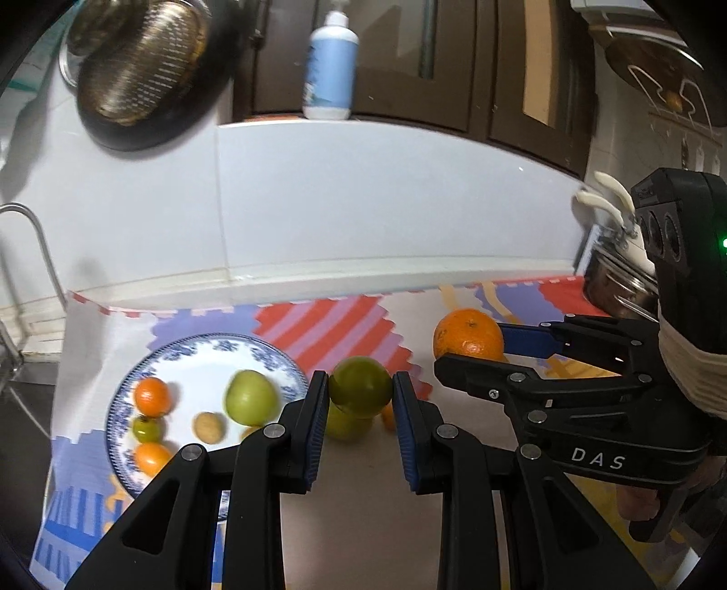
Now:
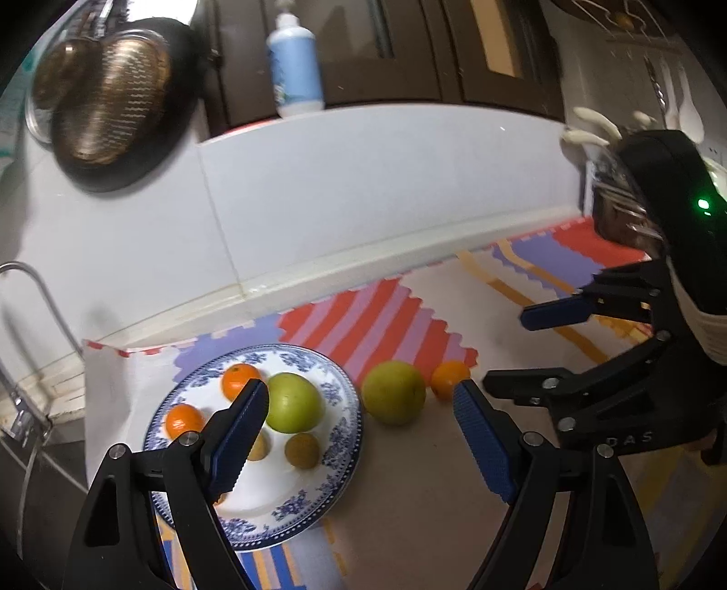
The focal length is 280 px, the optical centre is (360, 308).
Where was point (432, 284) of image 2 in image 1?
[408, 311]
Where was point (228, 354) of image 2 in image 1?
[203, 335]
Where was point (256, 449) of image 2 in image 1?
[211, 434]
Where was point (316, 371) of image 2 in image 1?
[280, 373]
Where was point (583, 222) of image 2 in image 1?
[573, 280]
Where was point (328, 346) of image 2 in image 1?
[296, 349]
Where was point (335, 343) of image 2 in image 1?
[303, 349]
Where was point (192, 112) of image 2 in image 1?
[220, 91]
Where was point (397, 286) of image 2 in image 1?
[375, 305]
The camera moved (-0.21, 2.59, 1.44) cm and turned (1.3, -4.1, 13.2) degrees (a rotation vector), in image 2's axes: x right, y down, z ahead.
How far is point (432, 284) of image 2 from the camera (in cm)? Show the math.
In image 1: (408, 311)
Lens distortion: small
With the camera's turn undone = (408, 311) rotated by (-1.3, 4.1, -13.2) degrees = (429, 304)
Shift in y = 304 − 284 = 20 px
Pixels from centre = 304 − 308 = -4 px
Depth = (focal length × move down − pixels from centre × move ahead) ÷ shift = (280 × 2.59 − (-4) × 1.44) ÷ 20 = (725.2 − (-5.76)) ÷ 20 = 730.96 ÷ 20 = 36.5 cm
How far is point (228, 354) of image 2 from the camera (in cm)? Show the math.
In image 1: (203, 335)
Lens distortion: too large to triangulate
Depth ≈ 29.2 cm
